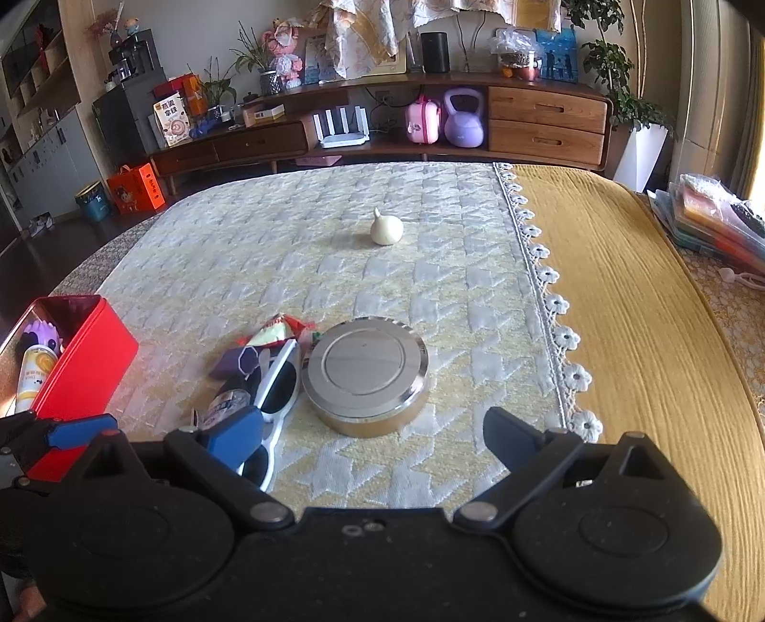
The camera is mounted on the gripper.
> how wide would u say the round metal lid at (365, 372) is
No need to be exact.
~0.07 m.
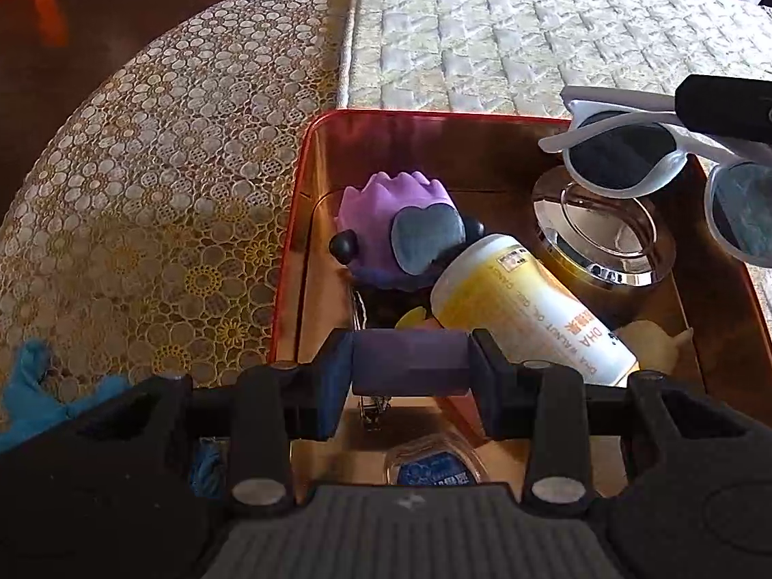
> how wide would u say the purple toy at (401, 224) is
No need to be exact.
~0.05 m.
